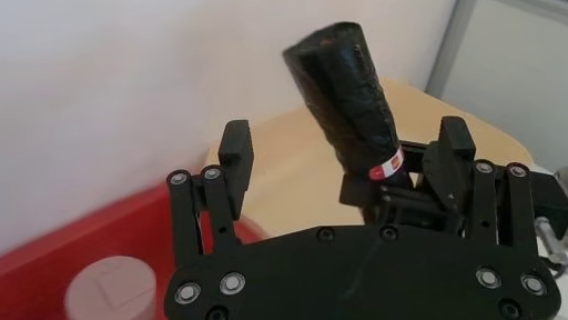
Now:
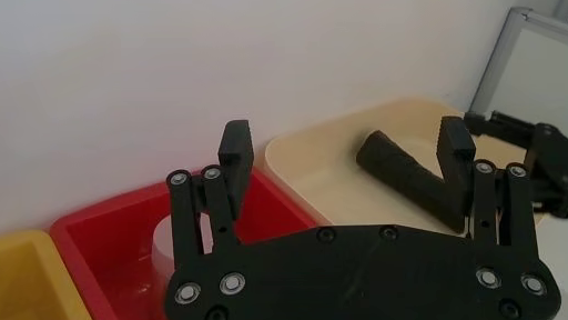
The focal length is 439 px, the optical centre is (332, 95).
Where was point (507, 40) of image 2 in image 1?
[463, 9]
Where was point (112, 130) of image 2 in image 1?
[2, 169]
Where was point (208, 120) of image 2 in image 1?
[131, 137]
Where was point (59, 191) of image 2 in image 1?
out of view
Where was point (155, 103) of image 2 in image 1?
[58, 129]
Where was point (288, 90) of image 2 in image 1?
[228, 89]
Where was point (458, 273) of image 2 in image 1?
on the gripper
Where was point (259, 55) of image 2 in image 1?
[186, 54]
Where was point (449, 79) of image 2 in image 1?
[406, 54]
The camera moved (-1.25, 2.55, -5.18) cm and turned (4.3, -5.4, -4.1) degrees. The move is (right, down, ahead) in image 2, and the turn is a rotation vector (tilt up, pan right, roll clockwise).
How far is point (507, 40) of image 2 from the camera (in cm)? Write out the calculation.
Same point in image 1: (463, 9)
Lens distortion: small
With the camera's turn undone = (463, 9) rotated by (-4.3, 5.4, 4.1) degrees = (513, 52)
Shift in y = 52 - 40 = 12 px
Pixels from centre = 52 - 95 = -43 px
Depth = (focal length * move down - pixels from centre * move ahead) / shift = (439 * 2.55 - (-43) * (-5.18)) / 12 = (1119.45 - 222.74) / 12 = 896.71 / 12 = 74.7 cm
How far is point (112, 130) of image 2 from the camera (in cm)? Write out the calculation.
Same point in image 1: (2, 169)
Lens distortion: too large to triangulate
Depth by eye: about 32.8 cm
